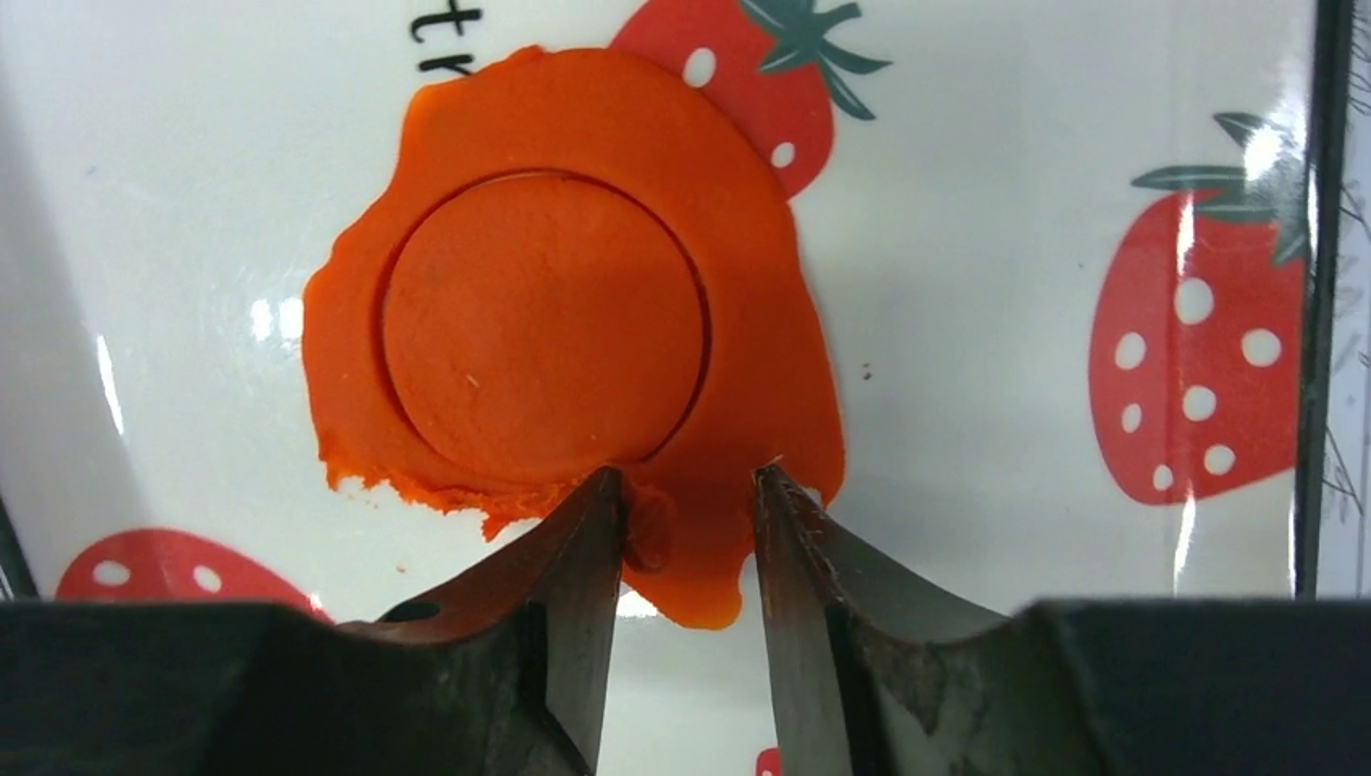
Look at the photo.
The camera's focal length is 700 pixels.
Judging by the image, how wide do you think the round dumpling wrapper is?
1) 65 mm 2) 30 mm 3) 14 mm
1
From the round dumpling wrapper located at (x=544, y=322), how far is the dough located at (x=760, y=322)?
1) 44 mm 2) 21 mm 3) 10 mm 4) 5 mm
1
